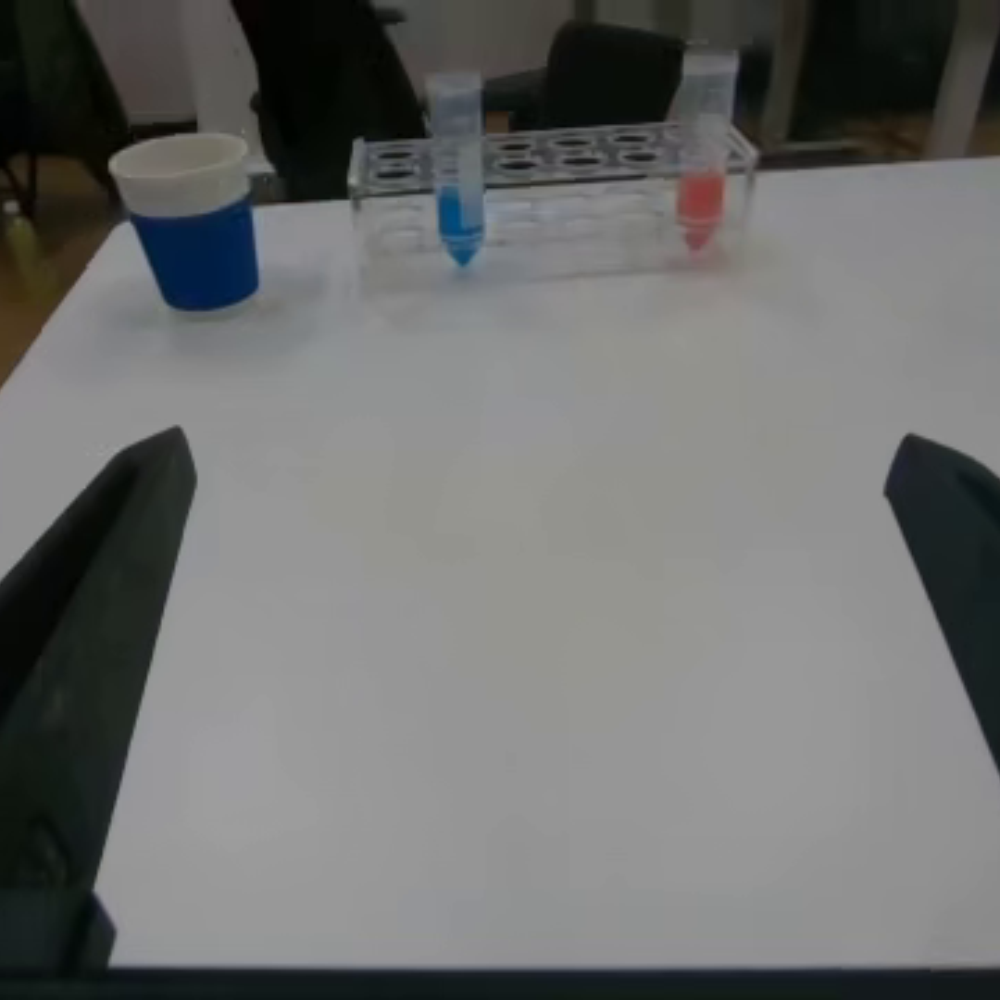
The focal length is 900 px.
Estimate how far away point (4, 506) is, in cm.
40.8
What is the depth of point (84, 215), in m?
2.67
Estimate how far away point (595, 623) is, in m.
0.34
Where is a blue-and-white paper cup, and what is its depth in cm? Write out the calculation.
Position in the image: (181, 170)
Edges: (176, 138), (193, 312)
Size in the image = sqrt((193 - 176)^2 + (312 - 138)^2) = 175 px
True size: about 10.3 cm
Depth = focal length * true size / size in the image = 900 * 10.3 / 175 = 53.0 cm
